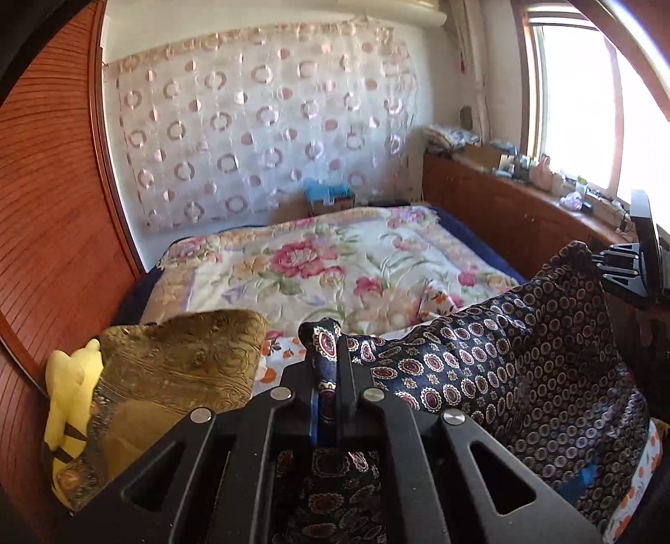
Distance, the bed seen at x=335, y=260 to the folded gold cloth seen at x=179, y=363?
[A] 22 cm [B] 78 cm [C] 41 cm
B
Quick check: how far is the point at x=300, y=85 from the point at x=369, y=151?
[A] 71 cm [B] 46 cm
A
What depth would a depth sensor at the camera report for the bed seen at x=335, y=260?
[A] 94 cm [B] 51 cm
A
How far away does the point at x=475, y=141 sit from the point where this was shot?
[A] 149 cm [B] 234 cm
A
